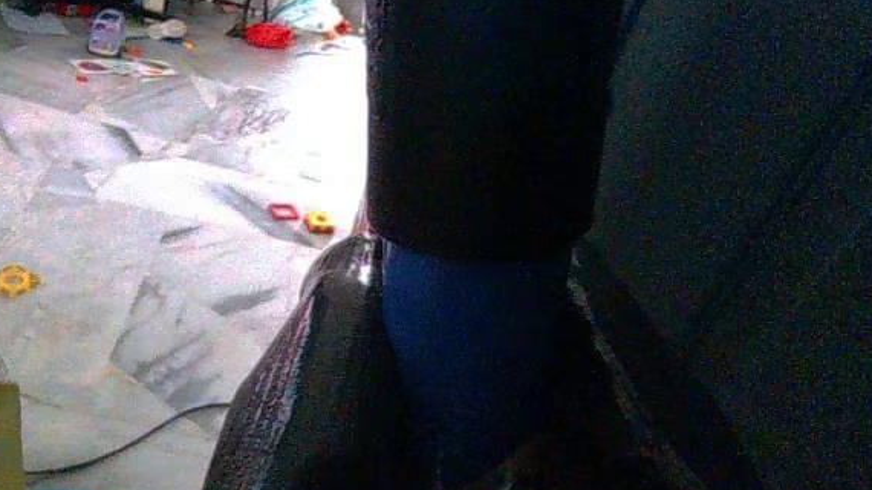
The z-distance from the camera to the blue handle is 6 cm.
